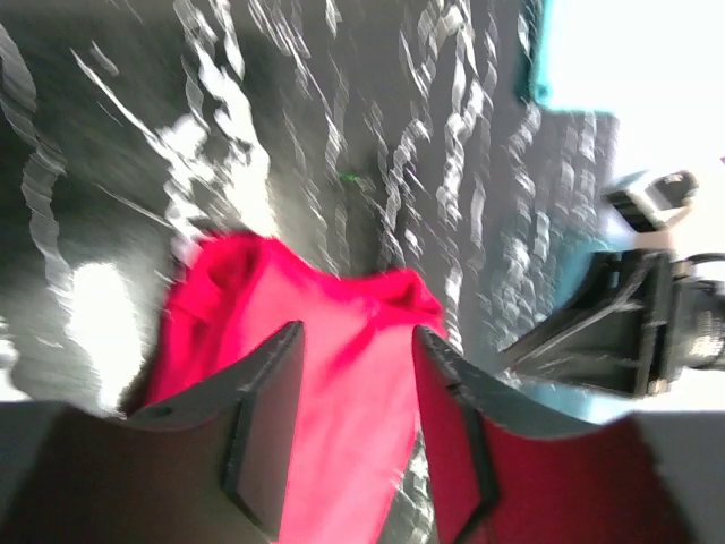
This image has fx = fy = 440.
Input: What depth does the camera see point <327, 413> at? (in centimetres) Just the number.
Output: 27.1
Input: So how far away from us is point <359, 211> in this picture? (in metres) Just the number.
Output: 0.298
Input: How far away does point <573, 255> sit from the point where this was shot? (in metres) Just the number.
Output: 0.591
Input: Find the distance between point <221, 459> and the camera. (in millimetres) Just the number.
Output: 67
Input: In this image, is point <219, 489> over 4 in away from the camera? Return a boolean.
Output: False
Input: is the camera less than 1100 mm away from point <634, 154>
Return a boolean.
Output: True
